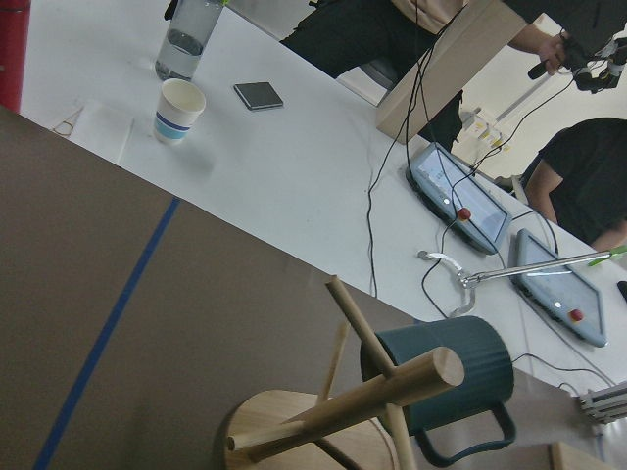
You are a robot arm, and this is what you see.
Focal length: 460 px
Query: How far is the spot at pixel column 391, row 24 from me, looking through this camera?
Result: 54.6 inches
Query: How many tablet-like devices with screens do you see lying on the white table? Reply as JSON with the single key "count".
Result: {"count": 2}
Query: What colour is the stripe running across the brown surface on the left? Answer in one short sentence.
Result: The stripe is blue.
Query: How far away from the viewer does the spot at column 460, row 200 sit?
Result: 45.0 inches
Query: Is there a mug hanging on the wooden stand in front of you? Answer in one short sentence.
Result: Yes, a mug is hanging on the wooden stand.
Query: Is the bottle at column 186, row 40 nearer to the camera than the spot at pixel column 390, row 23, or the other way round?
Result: The bottle at column 186, row 40
